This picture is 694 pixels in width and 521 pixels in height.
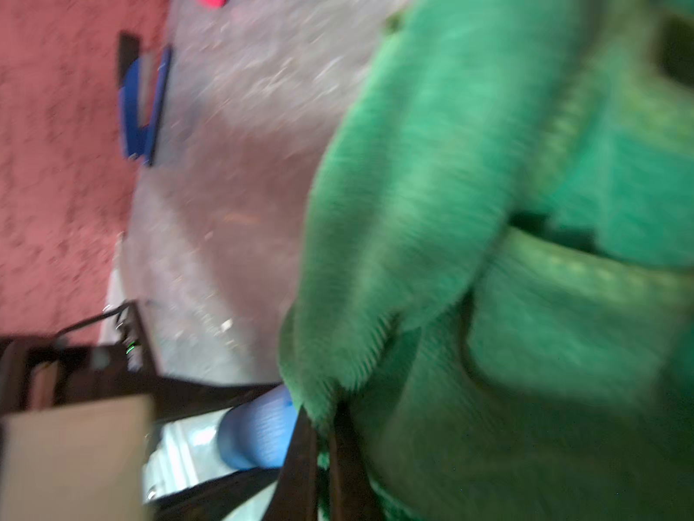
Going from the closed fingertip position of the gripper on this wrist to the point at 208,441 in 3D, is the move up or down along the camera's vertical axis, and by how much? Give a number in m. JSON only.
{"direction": "down", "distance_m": 0.080}

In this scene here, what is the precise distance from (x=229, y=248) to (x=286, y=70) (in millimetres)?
123

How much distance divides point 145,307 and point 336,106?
0.36 metres

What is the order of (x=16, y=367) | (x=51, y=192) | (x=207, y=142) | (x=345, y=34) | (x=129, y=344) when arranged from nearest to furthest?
(x=16, y=367), (x=345, y=34), (x=207, y=142), (x=129, y=344), (x=51, y=192)

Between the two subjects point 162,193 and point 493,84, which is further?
point 162,193

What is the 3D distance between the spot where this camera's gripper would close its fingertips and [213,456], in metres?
0.17

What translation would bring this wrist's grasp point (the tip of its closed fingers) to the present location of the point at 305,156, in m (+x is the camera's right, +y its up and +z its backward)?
(-0.017, 0.105, -0.069)

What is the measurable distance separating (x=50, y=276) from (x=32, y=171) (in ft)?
0.59

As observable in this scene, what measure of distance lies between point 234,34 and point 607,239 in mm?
295

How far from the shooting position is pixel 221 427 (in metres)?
0.14

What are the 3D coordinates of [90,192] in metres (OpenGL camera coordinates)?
(-0.458, 0.114, -0.481)

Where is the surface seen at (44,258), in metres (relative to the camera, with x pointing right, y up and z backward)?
(-0.537, 0.002, -0.474)

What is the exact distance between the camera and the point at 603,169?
0.208ft

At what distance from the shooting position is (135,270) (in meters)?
0.42

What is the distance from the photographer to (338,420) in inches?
3.25

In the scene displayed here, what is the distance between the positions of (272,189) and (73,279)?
0.58 metres

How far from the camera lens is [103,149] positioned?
47.0 cm

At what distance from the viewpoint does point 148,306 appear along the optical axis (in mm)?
362

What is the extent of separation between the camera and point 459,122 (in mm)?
76

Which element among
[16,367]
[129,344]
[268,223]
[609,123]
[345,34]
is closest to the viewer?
[609,123]

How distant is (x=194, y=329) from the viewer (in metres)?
0.25

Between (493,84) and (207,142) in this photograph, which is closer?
(493,84)

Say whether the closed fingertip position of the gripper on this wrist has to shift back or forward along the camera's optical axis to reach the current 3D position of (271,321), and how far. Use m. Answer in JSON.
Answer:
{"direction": "forward", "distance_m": 0.078}

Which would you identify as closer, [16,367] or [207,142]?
[16,367]

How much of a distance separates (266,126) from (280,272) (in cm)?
9.6

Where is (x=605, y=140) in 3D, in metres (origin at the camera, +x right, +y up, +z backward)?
(0.052, 0.022, -0.062)

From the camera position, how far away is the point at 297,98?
0.569 ft
